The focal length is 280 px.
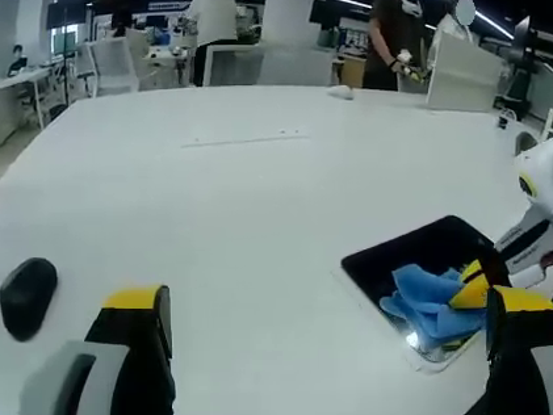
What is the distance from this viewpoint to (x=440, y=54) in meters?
0.908

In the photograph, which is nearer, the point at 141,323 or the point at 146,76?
the point at 141,323

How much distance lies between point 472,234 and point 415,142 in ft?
1.397

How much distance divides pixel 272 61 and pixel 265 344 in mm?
1692

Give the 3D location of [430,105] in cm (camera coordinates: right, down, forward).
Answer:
(68.4, -45.6, 105.6)

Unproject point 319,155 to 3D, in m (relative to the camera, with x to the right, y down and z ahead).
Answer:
(0.090, -0.109, 0.573)

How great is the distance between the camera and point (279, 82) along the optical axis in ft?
5.356

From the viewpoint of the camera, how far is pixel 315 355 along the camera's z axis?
219 millimetres

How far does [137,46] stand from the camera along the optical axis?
1.571 metres

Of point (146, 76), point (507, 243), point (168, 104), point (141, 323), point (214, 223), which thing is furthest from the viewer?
point (146, 76)

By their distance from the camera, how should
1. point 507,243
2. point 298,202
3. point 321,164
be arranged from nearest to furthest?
point 507,243 → point 298,202 → point 321,164

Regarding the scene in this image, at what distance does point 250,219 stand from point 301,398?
0.801 feet

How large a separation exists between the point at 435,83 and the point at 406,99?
0.330 meters

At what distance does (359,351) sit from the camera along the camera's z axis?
0.718 feet

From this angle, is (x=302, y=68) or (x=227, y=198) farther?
(x=302, y=68)

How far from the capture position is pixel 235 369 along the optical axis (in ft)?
0.675

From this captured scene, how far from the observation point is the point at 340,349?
222 mm

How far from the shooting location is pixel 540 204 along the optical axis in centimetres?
15.5

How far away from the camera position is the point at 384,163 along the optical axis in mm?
561

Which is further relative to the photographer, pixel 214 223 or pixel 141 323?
pixel 214 223

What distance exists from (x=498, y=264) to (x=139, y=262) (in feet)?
1.241

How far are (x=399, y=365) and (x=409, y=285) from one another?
0.082 m

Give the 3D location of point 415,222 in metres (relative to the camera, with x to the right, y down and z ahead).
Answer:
(0.207, 0.026, 0.382)
